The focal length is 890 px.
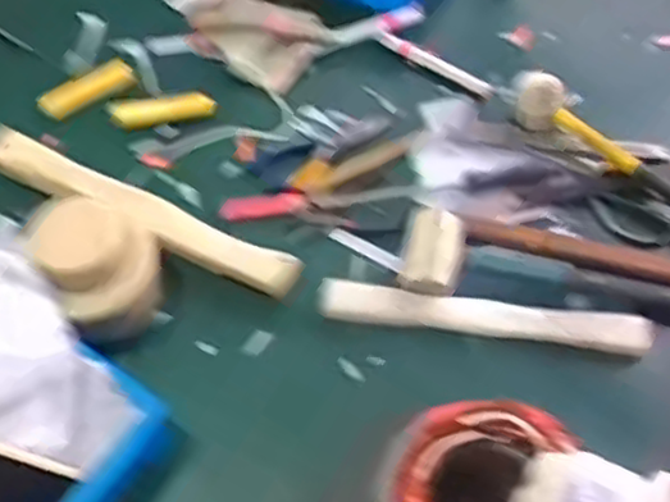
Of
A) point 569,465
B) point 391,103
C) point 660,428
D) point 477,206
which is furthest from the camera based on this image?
point 391,103

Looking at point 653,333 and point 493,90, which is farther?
point 493,90

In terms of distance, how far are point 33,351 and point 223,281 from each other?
0.21m

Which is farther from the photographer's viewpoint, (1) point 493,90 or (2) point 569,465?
(1) point 493,90

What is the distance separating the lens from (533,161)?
0.94m

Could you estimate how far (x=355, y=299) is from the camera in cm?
83.3

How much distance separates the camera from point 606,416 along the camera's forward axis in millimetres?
822

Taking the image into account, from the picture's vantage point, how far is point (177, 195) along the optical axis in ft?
3.02

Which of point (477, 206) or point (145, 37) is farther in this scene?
point (145, 37)

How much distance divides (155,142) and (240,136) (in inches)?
3.54

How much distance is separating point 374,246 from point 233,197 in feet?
0.51

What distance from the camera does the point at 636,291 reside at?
85.2 centimetres

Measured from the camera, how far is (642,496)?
557mm

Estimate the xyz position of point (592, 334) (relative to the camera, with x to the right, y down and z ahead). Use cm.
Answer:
(24.4, 8.0, 83.3)

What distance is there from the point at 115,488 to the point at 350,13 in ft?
2.08

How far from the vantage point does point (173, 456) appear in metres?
0.80

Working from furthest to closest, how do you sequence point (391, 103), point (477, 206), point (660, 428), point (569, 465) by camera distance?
point (391, 103)
point (477, 206)
point (660, 428)
point (569, 465)

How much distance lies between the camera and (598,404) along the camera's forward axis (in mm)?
825

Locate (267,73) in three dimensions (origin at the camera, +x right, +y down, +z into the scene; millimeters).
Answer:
(-76, -198, 991)

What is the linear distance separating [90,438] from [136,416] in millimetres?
39

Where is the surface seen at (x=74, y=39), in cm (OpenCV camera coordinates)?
(-30.4, -24.8, 104.8)

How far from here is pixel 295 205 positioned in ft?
2.94

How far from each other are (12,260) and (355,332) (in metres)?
0.31
